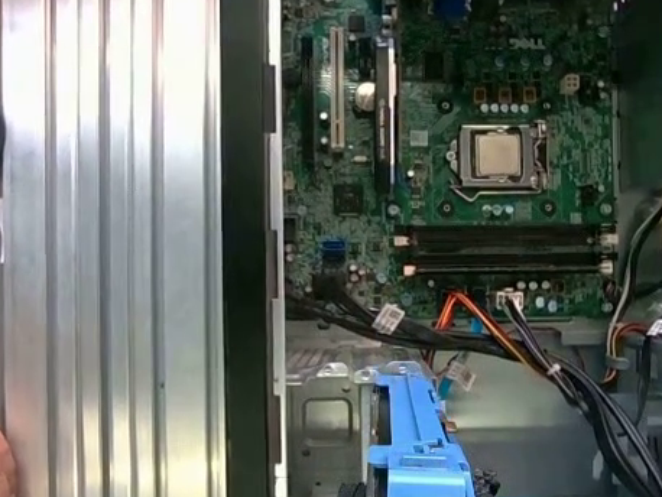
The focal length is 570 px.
Seen from the camera, the worktop located at <106, 218> lies at a depth of 442 mm.
Comparing the spot at pixel <363, 380> and the spot at pixel <607, 387>, the more distant object is the spot at pixel <607, 387>.
The spot at pixel <363, 380> and the worktop located at <106, 218> sit about 265 mm from each other.
The distance between the lens and the spot at pixel <493, 250> is 402 mm.
The actual distance between the spot at pixel <505, 107> and the spot at pixel <74, 328> is close to 355 mm.
The camera is separated from the spot at pixel <5, 465> by 419 mm.
From the lens, the spot at pixel <505, 107> is about 406 mm away.
